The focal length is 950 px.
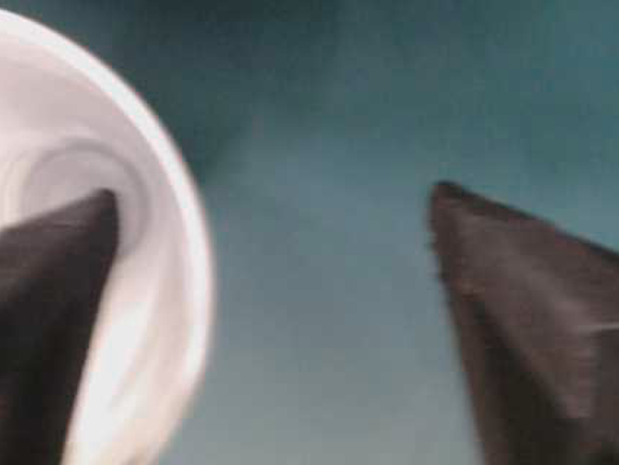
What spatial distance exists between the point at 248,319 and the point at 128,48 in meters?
0.068

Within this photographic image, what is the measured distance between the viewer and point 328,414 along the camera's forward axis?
0.742 feet

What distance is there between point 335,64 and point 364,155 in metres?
0.022

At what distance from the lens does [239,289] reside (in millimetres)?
220

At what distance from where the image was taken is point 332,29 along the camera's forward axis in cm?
21.4

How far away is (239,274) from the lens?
8.62 inches

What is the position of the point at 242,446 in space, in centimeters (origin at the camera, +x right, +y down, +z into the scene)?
(-1.6, 5.1, 22.7)

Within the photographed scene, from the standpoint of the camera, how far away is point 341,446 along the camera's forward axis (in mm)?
228

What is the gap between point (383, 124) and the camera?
8.44 inches

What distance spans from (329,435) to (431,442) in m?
0.025

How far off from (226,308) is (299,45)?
6.3 centimetres

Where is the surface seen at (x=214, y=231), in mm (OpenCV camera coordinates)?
(-22, 0, 217)

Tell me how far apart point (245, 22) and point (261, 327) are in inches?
2.76

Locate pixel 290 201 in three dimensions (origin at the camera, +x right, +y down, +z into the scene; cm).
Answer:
(-0.4, -0.7, 21.6)

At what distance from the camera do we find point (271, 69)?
214 millimetres

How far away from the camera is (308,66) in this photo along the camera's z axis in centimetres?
21.4

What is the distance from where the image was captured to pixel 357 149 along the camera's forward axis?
8.42 inches

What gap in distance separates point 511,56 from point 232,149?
0.222 feet
